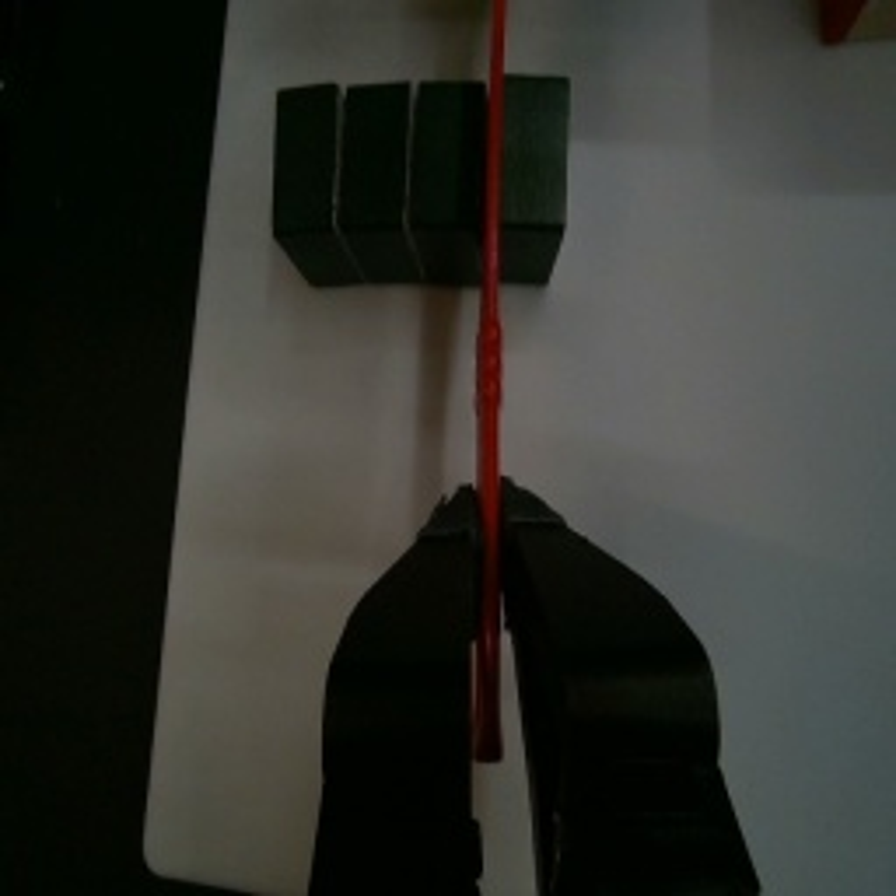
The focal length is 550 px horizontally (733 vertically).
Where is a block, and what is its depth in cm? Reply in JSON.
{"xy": [306, 145], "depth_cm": 15.1}
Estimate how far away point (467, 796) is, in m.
0.071
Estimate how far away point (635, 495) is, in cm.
17.4
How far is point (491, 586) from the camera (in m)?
0.113
